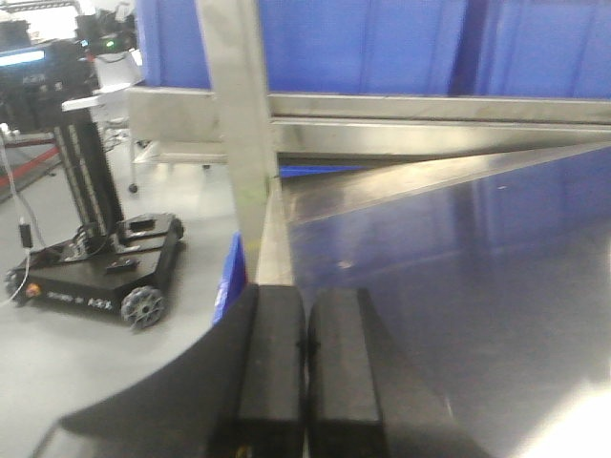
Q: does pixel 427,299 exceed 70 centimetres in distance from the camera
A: Nope.
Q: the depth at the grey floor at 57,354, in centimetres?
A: 147.8 centimetres.
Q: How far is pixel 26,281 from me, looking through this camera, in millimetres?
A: 1750 millimetres.
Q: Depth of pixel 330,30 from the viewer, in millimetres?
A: 640 millimetres.
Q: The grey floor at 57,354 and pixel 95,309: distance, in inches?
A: 7.9 inches.
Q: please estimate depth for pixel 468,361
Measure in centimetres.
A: 29.3 centimetres.
